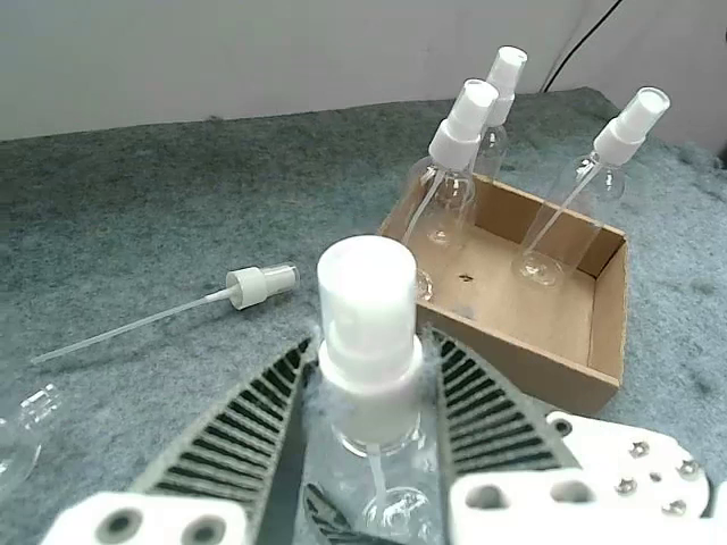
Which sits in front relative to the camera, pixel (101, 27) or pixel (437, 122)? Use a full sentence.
For pixel (101, 27) versus pixel (437, 122), closer to the camera is pixel (101, 27).
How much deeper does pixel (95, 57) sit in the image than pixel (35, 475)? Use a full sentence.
The depth of pixel (95, 57) exceeds that of pixel (35, 475) by 14.8 cm.
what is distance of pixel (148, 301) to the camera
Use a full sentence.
The camera is separated from pixel (148, 301) by 30.3 cm.
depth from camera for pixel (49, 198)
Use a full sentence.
Pixel (49, 198) is at a depth of 34.8 cm.
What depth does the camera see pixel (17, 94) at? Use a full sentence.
Pixel (17, 94) sits 36.4 cm from the camera.
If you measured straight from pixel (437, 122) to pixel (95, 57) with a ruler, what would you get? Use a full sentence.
The distance of pixel (437, 122) from pixel (95, 57) is about 31.4 cm.
